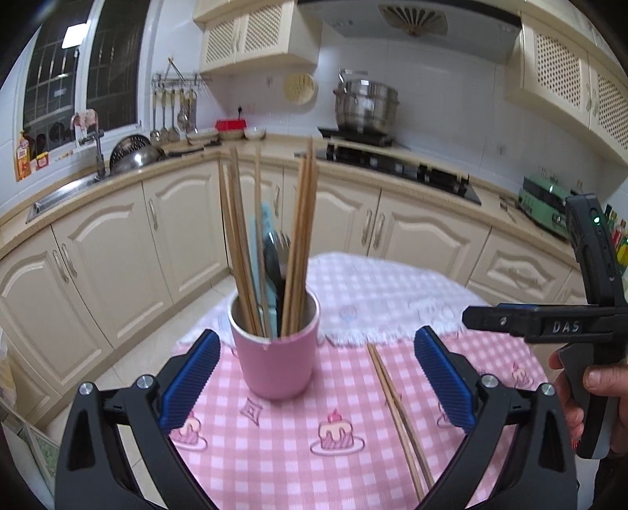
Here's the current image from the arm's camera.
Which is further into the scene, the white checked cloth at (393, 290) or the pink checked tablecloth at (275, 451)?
white checked cloth
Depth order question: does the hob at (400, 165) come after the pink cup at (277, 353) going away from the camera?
Yes
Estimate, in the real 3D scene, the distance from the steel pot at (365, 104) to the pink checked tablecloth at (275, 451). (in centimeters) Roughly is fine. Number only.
109
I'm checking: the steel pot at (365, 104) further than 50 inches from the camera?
No
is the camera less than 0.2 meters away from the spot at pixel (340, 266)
No
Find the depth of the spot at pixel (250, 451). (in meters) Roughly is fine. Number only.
0.18
